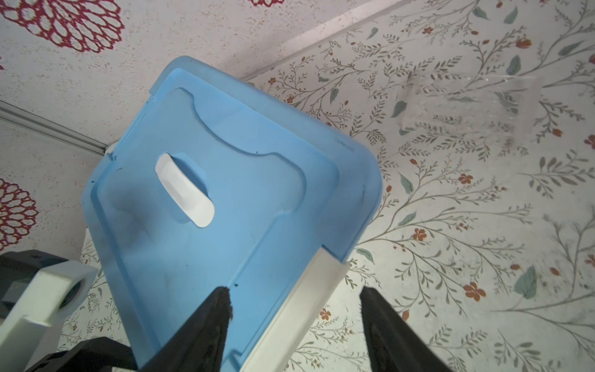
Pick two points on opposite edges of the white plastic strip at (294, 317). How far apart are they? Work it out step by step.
Actual span ≈ 2.5 cm
Edge pixels: (279, 308), (309, 327)
Apparent span = √((309 − 279)² + (327 − 308)²) = 36 px
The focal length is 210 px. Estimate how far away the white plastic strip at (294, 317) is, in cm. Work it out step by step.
Distance from the camera = focal length × actual span / apparent span = 210 × 2.5 / 36 = 14.6 cm
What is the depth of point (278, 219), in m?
0.17
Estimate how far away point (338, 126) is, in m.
0.37
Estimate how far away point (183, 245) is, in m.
0.19
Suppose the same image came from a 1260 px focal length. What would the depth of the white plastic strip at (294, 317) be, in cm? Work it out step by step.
Distance from the camera = focal length × actual span / apparent span = 1260 × 2.5 / 36 = 87.5 cm
